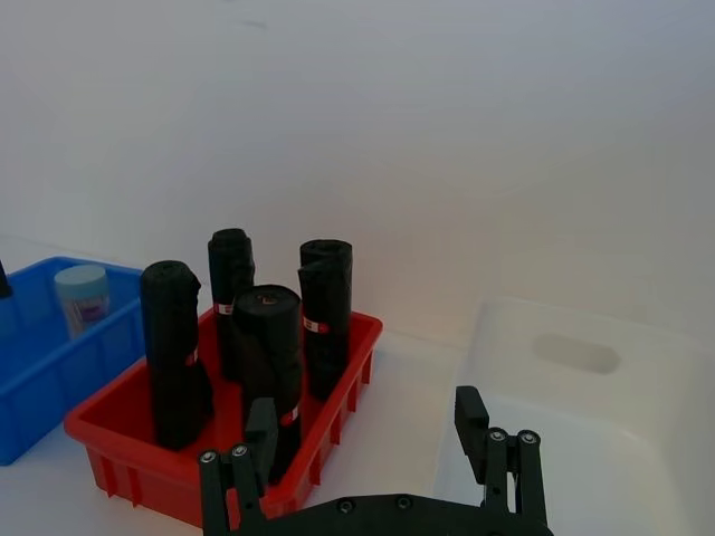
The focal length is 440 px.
Operator: Estimate the distance from the camera to point [657, 191]. [cm] Tell me briefly.
Robot: Point [657, 191] sits about 42.1 cm away.
Operator: I'm wondering how far point [657, 79] is from point [336, 309]. [cm] Tell me briefly.
Robot: Roughly 35.4 cm in a straight line.
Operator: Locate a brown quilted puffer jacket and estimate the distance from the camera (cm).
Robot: I can't answer that: there isn't a brown quilted puffer jacket in the photo.
Operator: What depth does the camera see the white box at [582, 323] at, in cm? Tell me briefly.
Robot: Looks like 41.3 cm.
